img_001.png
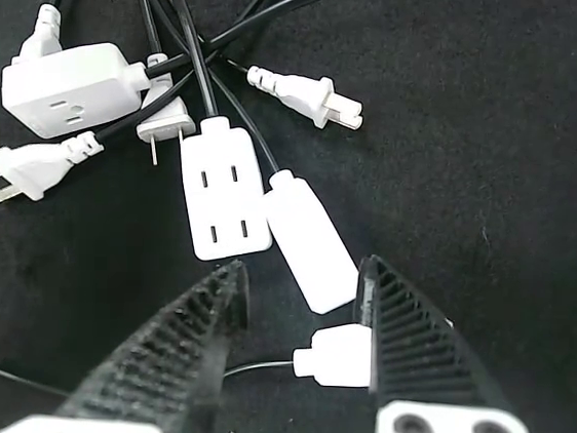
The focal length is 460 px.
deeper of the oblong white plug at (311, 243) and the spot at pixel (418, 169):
the spot at pixel (418, 169)
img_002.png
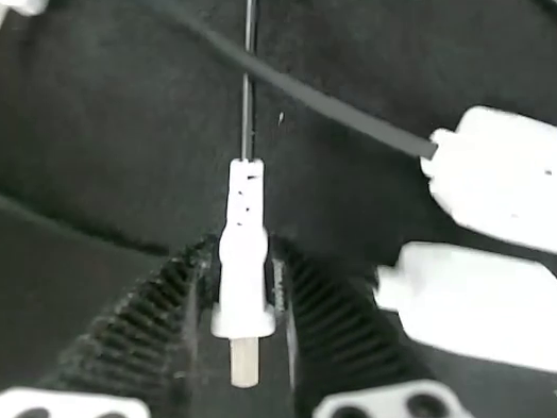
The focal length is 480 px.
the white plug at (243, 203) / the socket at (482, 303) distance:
7.1 centimeters
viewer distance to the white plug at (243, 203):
12.8 centimeters
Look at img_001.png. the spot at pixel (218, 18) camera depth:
21.4 centimeters
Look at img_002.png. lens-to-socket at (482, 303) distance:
13.6 centimeters
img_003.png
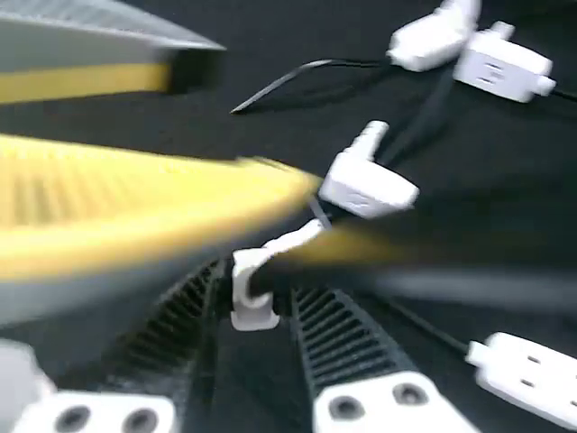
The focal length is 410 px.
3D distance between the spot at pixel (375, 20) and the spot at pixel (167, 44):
27.0 centimeters
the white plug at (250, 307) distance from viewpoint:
12.2 centimeters
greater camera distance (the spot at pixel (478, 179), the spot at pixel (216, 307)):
the spot at pixel (478, 179)
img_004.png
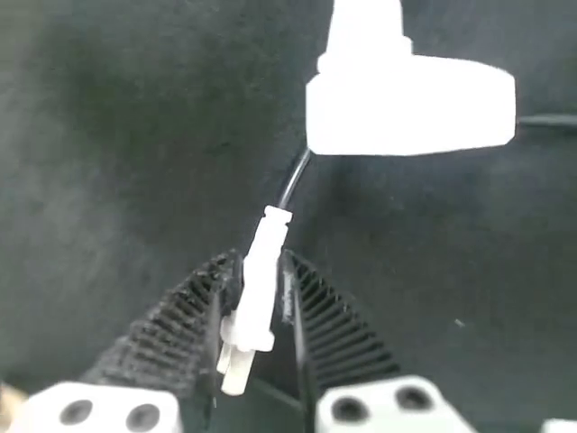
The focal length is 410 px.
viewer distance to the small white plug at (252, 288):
12.5 centimeters
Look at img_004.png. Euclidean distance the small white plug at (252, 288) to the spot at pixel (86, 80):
10.3 centimeters
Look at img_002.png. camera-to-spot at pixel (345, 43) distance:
13.0 centimeters
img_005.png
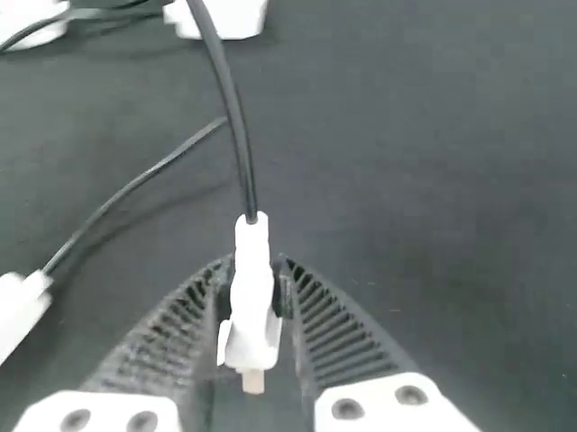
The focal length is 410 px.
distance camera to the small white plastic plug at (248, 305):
11.9 centimeters
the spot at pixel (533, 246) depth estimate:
24.0 centimeters
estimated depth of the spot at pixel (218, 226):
23.9 centimeters
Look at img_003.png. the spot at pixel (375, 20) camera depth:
32.9 centimeters
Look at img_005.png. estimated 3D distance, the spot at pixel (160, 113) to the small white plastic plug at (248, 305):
18.1 centimeters
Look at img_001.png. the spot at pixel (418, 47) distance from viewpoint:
20.5 centimeters
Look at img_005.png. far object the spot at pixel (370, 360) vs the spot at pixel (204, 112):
the spot at pixel (204, 112)
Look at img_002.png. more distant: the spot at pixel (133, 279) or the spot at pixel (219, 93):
the spot at pixel (133, 279)
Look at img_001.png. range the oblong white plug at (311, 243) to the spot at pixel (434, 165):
6.8 centimeters
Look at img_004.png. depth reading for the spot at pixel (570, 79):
13.8 centimeters
